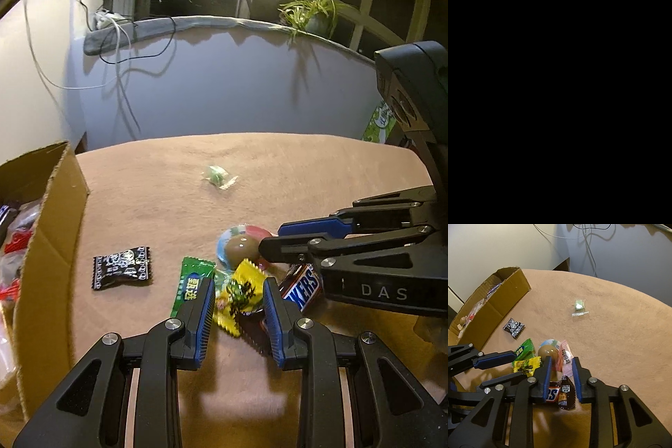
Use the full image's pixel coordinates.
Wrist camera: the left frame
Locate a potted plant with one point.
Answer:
(308,17)

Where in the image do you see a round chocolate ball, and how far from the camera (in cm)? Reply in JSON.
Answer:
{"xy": [240, 246], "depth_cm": 14.7}

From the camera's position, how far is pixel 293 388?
101 millimetres

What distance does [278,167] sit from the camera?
0.775 ft

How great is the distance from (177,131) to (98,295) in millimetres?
622

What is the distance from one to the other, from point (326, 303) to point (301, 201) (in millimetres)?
105

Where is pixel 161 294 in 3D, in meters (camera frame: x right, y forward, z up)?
(-0.045, 0.140, -0.049)

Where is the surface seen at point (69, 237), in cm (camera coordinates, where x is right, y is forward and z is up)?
(-12.9, 14.2, -1.0)

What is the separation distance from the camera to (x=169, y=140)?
0.834 ft

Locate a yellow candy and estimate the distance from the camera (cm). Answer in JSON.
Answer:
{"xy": [240, 296], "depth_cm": 12.7}

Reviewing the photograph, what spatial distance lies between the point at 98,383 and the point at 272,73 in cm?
74.0

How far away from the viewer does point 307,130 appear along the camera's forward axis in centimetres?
72.4

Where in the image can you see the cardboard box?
(49, 241)

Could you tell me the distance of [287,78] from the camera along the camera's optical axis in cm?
54.7

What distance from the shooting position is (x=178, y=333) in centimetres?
7.3

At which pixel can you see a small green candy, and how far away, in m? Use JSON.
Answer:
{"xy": [216, 175], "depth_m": 0.203}

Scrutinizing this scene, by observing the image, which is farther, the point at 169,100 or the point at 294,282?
the point at 169,100

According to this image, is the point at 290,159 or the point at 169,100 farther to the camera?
the point at 169,100

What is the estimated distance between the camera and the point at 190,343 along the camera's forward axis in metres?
0.071

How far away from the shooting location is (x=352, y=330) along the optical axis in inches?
4.96

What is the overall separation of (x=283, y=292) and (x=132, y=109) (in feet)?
2.144

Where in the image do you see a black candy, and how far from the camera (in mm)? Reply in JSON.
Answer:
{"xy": [121, 267], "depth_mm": 141}

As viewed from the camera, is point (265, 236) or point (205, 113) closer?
point (265, 236)
